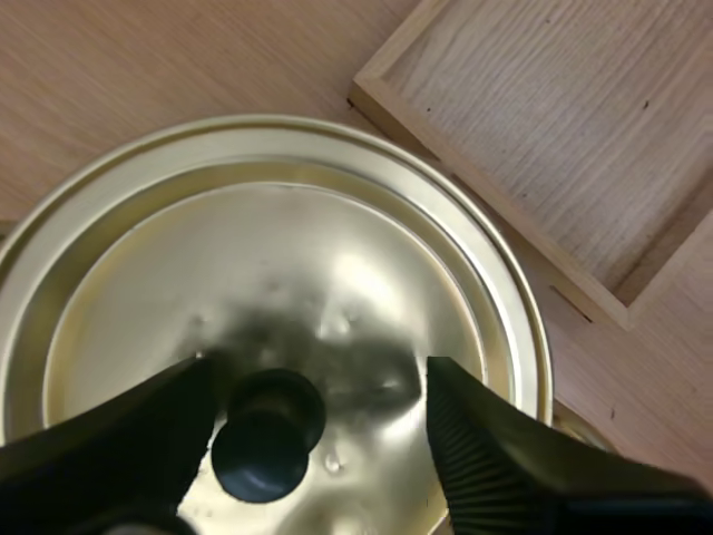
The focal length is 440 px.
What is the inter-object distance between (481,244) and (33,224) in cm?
12.4

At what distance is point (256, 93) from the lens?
0.622ft

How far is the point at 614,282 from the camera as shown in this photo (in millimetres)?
205

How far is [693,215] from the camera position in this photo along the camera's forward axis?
0.647 feet

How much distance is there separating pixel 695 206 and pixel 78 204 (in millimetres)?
247

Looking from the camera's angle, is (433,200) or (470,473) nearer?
(470,473)

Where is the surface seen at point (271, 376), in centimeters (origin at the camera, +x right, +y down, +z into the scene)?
(-2.7, 3.2, 12.5)

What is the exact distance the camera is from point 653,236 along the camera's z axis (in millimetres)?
204

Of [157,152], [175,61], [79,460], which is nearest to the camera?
[79,460]

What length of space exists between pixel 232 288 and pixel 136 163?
4.3cm

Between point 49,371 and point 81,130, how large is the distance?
0.365ft

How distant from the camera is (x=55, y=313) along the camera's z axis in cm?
12.0

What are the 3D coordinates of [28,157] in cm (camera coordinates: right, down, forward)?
(-14.2, -4.6, 18.2)

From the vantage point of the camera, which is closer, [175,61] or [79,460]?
[79,460]

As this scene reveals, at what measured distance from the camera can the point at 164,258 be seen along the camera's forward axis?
0.410 ft

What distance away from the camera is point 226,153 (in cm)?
12.0

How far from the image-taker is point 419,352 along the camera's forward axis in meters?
0.132

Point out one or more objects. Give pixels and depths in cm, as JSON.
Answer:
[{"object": "small black knob", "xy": [267, 436], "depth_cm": 10.0}]
